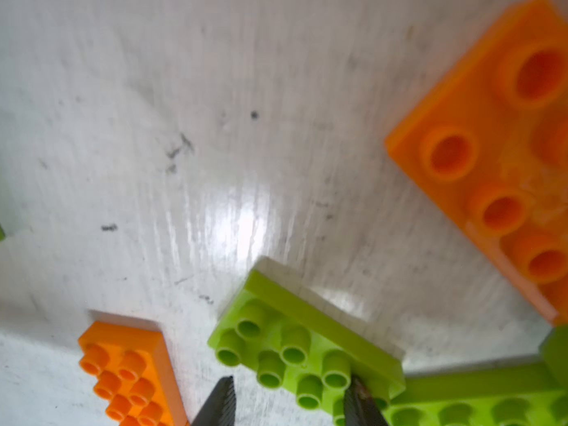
For the green brick at pixel (298, 360) versus the stacked orange block at pixel (553, 170), the item nearer the tool tip is the green brick.
